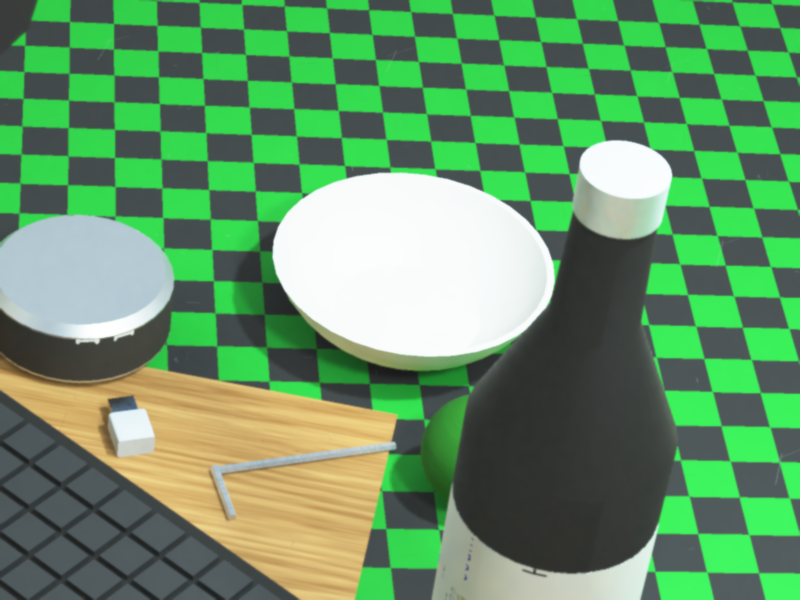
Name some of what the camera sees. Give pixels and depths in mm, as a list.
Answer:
- bowl (412, 270): 1278 mm
- hex key (284, 462): 1170 mm

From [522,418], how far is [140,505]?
264 mm

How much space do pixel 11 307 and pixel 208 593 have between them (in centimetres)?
17.5

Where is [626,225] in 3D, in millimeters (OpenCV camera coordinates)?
(73, -24, 860)

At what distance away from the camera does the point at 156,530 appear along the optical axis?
3.642 ft

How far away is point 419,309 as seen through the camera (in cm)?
125.7

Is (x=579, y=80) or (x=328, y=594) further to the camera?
(x=579, y=80)

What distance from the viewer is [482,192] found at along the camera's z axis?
1278mm

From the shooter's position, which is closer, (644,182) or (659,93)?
(644,182)

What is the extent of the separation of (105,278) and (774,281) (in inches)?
13.22

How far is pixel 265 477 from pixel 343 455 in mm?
37

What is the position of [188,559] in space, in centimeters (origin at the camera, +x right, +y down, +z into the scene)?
(-8.8, 10.7, 110.0)

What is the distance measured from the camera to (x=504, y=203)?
1.332 meters

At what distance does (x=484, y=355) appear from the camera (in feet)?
3.945

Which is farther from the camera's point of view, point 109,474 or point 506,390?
point 109,474

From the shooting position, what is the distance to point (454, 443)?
3.721 feet

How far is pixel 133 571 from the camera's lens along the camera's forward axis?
1091mm

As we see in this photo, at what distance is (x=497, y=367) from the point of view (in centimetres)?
92.7
